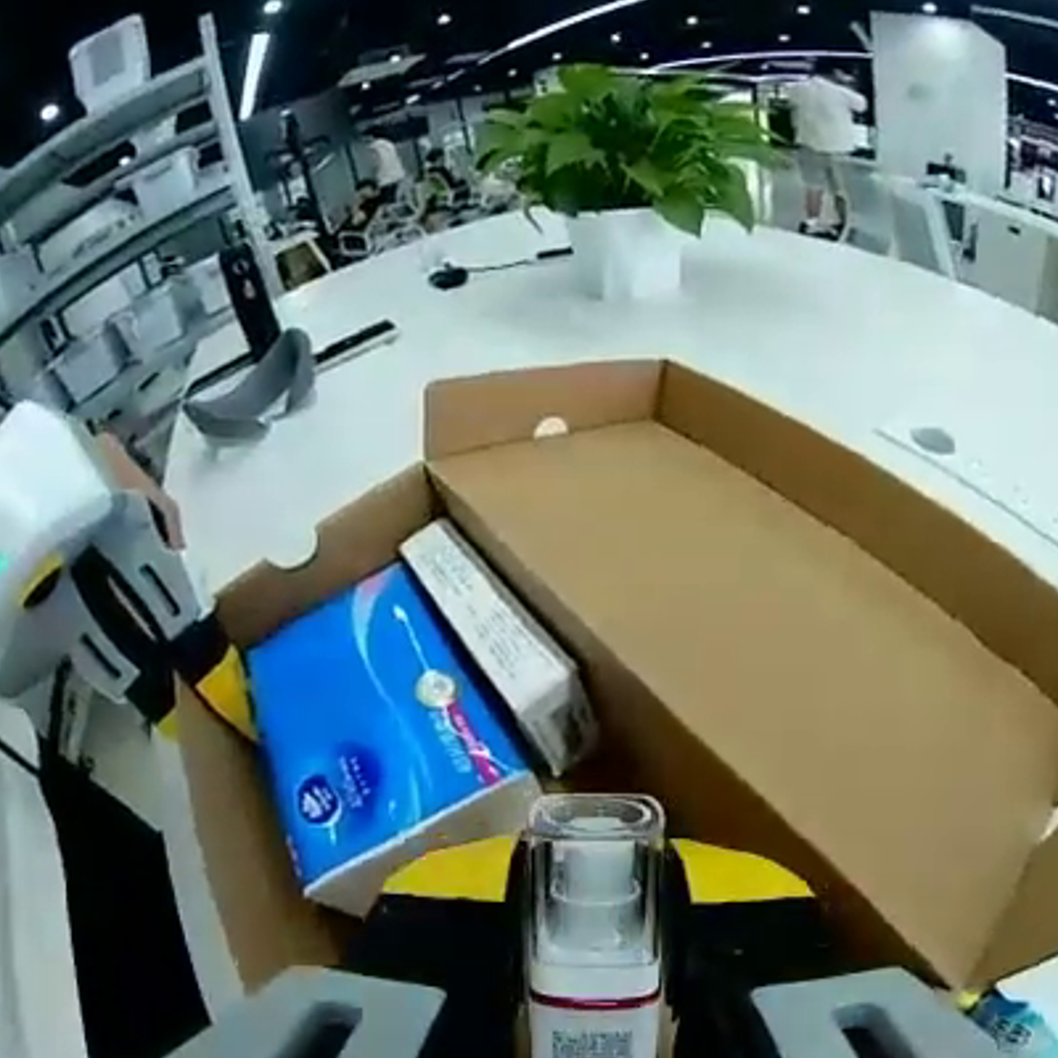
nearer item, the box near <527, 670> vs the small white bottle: small white bottle
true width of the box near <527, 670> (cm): 3
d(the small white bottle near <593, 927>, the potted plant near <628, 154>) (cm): 67
